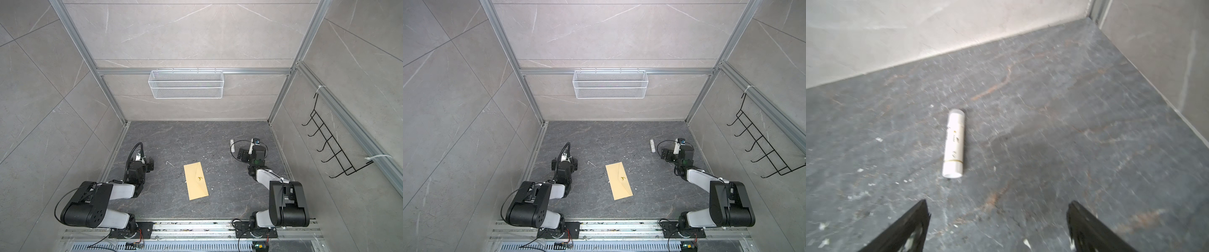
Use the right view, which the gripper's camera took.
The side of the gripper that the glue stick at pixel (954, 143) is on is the left.
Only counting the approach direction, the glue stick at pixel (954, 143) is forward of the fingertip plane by 11.0 cm.
